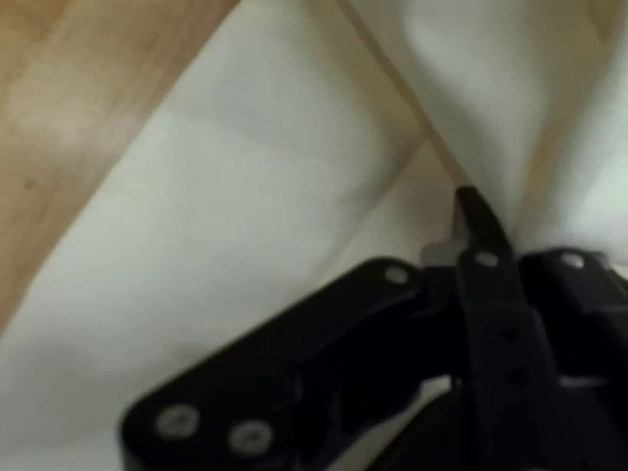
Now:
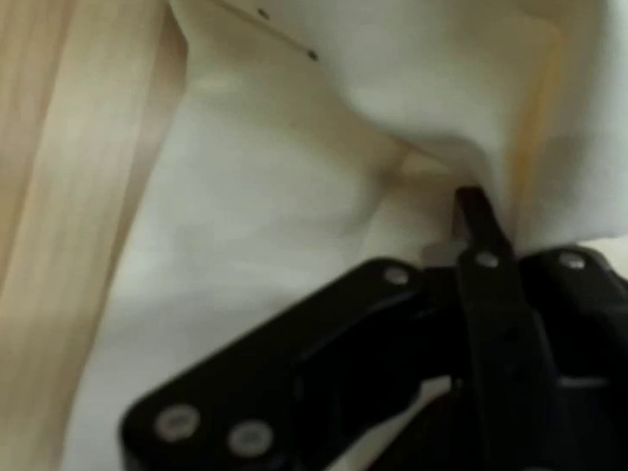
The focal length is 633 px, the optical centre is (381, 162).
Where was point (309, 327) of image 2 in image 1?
on the gripper
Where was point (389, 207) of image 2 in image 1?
moved
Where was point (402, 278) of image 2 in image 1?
on the gripper
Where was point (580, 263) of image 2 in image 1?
on the gripper
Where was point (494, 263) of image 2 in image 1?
on the gripper
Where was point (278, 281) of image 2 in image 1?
hidden
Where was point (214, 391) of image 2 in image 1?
on the gripper
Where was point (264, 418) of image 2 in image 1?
on the gripper
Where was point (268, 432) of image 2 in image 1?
on the gripper
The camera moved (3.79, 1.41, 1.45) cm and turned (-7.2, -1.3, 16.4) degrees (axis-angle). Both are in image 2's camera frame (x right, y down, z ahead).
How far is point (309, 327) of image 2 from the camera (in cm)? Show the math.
Same point in image 1: it moves with the camera, so can't triangulate
Depth by eye ≈ 10.2 cm
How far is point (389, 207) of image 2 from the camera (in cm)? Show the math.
Same point in image 1: it moved, so can't triangulate
Depth by eye ≈ 19.6 cm
